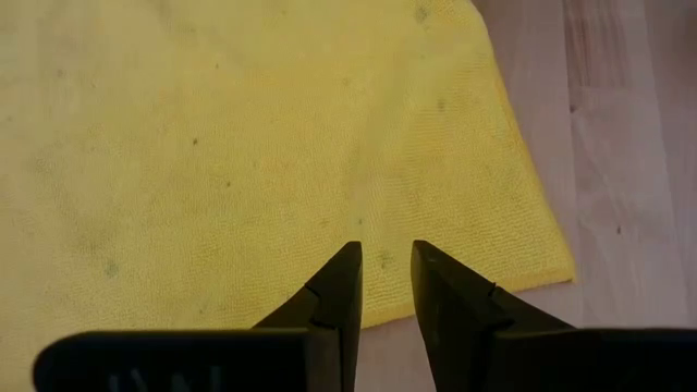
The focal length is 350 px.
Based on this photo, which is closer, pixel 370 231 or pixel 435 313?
pixel 435 313

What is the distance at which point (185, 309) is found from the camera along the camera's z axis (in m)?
0.183

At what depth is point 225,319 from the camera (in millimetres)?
180

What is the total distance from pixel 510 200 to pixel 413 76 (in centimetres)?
9.1

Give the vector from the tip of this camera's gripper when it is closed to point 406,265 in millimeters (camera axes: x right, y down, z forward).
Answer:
(18, 15, 71)

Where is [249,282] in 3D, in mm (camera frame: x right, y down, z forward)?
(-53, 44, 184)

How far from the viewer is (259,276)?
0.608 feet

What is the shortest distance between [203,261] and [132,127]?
98mm

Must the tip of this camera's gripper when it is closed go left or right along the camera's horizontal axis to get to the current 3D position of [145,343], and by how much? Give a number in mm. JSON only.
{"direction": "left", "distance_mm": 31}

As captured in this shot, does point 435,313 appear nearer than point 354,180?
Yes

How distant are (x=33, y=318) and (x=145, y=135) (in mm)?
115

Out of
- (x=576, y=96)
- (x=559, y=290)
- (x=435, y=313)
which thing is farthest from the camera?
(x=576, y=96)

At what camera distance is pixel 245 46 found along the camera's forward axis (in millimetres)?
224

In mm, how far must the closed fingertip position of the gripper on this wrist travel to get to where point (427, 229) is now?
81

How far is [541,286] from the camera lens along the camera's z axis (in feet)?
0.571

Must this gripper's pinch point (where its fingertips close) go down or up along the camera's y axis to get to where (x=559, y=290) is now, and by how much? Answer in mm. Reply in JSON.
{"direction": "down", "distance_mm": 26}

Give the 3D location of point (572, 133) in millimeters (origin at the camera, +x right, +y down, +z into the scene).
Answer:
(122, -36, 194)

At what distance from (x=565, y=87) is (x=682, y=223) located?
0.302 ft

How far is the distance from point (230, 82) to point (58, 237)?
0.133m

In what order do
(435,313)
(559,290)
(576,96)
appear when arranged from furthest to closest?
1. (576,96)
2. (559,290)
3. (435,313)

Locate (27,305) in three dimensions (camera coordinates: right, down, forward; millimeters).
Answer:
(-175, 58, 189)

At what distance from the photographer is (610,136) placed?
7.54 inches

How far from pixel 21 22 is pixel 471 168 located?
31.6 centimetres

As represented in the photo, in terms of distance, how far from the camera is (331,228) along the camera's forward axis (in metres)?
0.189

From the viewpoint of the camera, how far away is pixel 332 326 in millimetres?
58

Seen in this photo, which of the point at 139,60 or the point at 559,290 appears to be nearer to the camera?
the point at 559,290

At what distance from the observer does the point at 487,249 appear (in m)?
0.181
